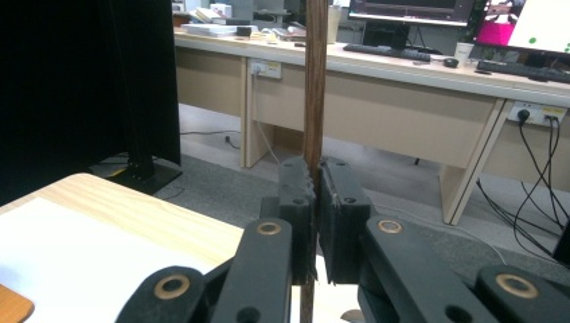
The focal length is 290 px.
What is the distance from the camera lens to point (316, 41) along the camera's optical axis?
7.5 cm

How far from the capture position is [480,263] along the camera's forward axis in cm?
129.7

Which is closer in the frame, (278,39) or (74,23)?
(74,23)

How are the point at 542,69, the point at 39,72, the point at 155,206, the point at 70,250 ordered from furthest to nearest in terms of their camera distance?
the point at 542,69 → the point at 39,72 → the point at 155,206 → the point at 70,250

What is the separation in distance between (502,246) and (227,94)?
1.628m

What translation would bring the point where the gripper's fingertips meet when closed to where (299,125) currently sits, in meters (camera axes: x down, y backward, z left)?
(-0.206, -1.509, -0.069)

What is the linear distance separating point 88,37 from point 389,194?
1.708 meters

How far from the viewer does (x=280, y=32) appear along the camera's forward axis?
71.53 inches

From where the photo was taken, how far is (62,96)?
1.217 metres

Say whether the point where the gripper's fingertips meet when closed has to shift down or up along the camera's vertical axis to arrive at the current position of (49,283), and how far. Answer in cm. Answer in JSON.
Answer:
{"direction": "down", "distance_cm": 12.7}

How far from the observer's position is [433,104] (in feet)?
4.281

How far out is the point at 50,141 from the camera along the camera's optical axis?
123.2cm

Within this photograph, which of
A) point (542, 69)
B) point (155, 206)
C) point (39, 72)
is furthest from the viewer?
point (542, 69)

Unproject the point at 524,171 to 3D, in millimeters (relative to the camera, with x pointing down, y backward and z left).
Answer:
(43, -1275, -1056)

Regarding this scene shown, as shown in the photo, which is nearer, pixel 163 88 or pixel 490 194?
pixel 163 88

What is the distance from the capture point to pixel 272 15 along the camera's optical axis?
4408 millimetres

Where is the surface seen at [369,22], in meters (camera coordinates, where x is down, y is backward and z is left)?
(-0.772, -1.610, -0.465)

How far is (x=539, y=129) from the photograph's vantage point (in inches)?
46.41

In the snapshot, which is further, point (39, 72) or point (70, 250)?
point (39, 72)

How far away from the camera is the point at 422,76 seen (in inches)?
49.03

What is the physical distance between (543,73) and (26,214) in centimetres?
180.7

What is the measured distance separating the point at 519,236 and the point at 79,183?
73.38 inches

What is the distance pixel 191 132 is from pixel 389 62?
5.124 ft

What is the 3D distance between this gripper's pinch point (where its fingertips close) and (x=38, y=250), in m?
0.410

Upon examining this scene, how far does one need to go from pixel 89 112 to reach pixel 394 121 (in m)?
1.433

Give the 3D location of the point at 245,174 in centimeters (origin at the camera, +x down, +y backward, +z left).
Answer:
(7.6, -179.6, 24.3)

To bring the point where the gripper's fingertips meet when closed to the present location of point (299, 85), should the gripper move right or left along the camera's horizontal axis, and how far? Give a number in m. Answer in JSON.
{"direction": "right", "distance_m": 0.064}
